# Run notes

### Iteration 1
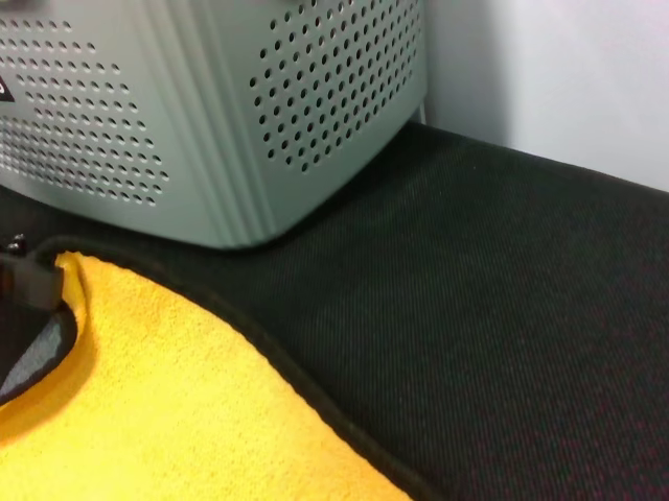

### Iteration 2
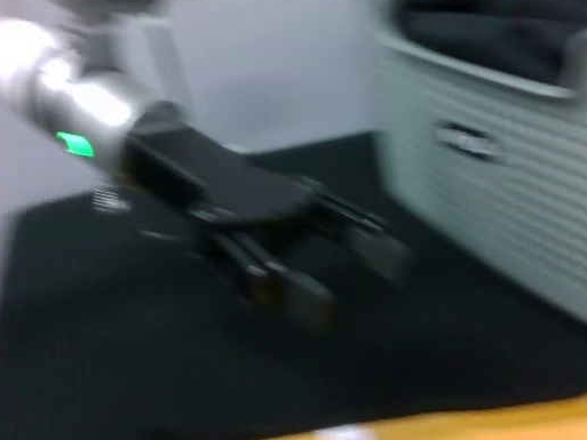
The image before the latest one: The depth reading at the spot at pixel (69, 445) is 29.1 cm.
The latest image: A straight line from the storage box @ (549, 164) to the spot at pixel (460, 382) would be 14.6 cm long.
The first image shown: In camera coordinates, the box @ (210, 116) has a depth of 32.2 cm.
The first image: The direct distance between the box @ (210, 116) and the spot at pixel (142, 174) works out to 6.7 cm.
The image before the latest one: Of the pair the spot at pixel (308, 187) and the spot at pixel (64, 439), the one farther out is the spot at pixel (308, 187).
